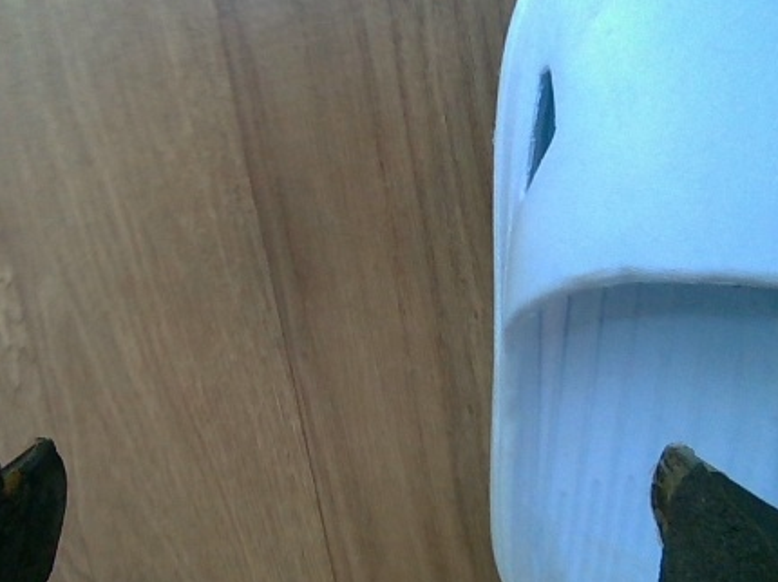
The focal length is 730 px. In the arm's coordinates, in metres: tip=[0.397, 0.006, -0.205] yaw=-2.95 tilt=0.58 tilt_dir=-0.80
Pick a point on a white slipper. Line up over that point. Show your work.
White slipper: at (748, 329)
Going straight down, the gripper lands at: (452, 365)
Offset right in the image ≈ 0.079 m
Offset up in the image ≈ 0.015 m
Image right, in the arm's axes = (cos(yaw), sin(yaw)) = (cos(-2.95), sin(-2.95)) = (-0.982, -0.190)
Image up, in the arm's axes = (-sin(yaw), cos(yaw)) = (0.190, -0.982)
Move = offset right · image right + offset up · image up = 0.079 · (-0.982, -0.190) + 0.015 · (0.190, -0.982) = (-0.075, -0.030) m
Target = tip + move = (0.397, 0.006) + (-0.075, -0.030) = (0.322, -0.024) m
Distance to move = √((-0.075)² + (-0.030)²) = 0.081 m
Lined up before moving (within 0.02 m)? 0.081 ≥ 0.02, so no
